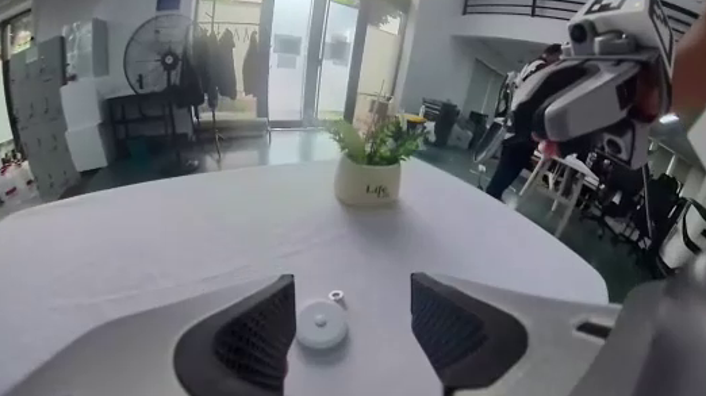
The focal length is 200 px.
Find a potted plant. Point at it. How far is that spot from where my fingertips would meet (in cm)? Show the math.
Where the fingertips would meet: at (366, 272), depth ≈ 11.0 cm
Potted plant: at (369, 166), depth ≈ 33.7 cm
Ahead = object depth − fingertip depth = 33.7 − 11.0 = 22.7 cm
Right of the fingertips ≈ 2.1 cm
Down from the fingertips ≈ -7.3 cm
Total distance = √(ahead² + right² + down²) = √(22.7² + 2.1² + (-7.3)²) = 23.9 cm
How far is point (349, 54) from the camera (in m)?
3.366
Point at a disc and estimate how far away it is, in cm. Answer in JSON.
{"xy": [321, 323], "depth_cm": 16.7}
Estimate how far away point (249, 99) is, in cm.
286.4
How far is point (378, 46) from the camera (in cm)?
356.0
